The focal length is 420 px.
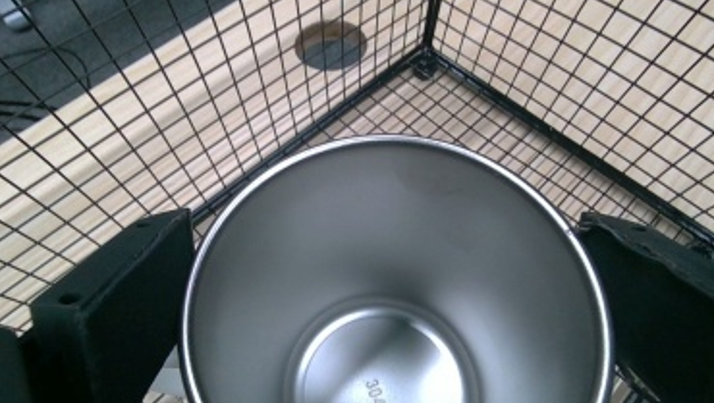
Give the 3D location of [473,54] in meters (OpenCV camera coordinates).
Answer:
(0.077, -0.097, 0.278)

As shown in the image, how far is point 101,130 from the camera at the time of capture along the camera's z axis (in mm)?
252

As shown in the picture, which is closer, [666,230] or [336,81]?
[666,230]

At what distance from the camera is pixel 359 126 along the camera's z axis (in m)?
0.250

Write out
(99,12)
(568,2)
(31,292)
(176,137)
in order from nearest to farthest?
(31,292)
(176,137)
(568,2)
(99,12)

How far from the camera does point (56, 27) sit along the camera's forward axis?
4.008ft

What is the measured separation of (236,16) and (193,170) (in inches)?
5.27

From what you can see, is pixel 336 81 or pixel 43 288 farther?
pixel 336 81

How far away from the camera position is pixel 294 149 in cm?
24.0

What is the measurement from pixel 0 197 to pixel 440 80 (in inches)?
10.52

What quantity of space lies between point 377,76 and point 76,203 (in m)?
0.188

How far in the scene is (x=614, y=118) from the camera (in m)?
0.248

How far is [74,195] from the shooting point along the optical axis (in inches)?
9.01

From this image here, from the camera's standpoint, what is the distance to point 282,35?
0.954ft

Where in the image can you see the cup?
[392,295]

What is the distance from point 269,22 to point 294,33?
0.074 feet

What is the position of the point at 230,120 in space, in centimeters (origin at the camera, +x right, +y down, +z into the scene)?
(-7.7, -4.9, 25.4)

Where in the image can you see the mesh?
(330,45)

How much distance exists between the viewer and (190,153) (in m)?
0.242
